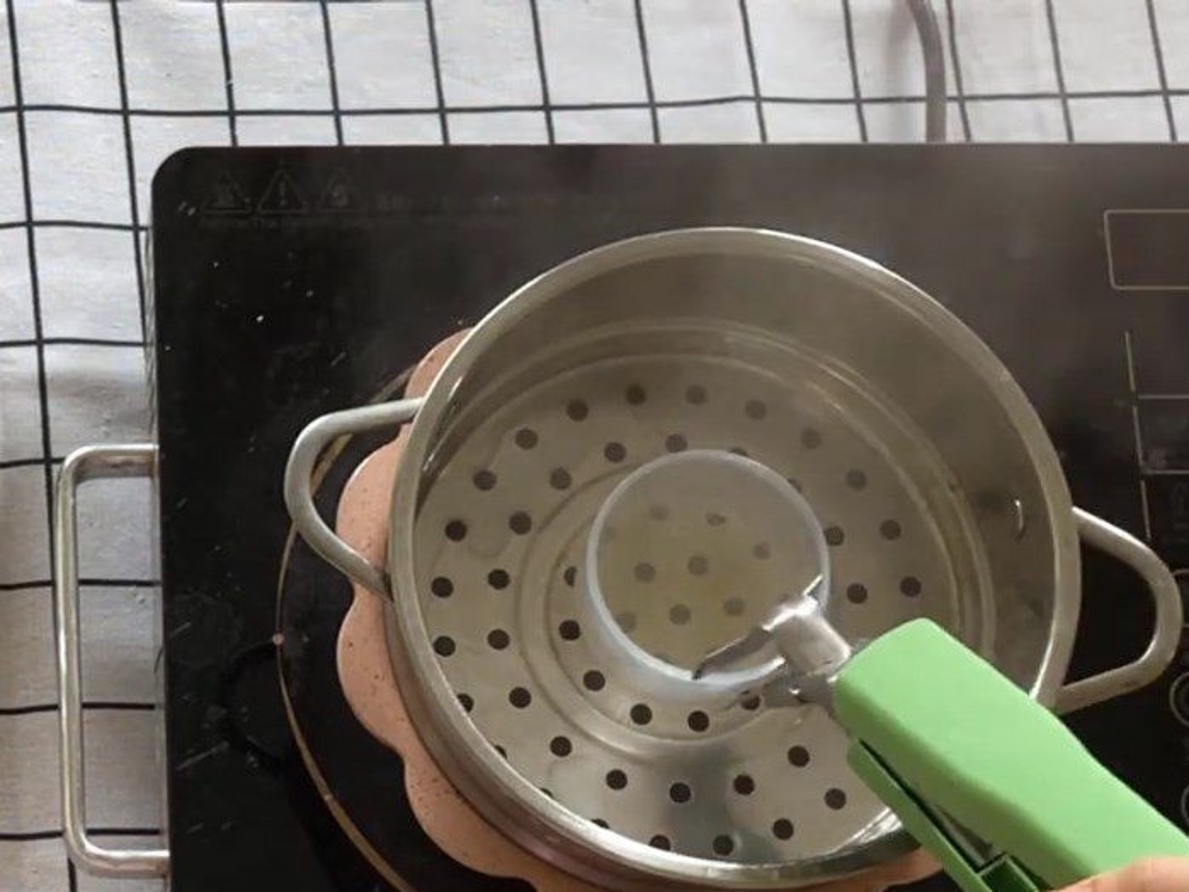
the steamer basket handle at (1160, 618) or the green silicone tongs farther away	the steamer basket handle
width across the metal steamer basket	7 inches
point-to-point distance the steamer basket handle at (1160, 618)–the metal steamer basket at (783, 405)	5 inches
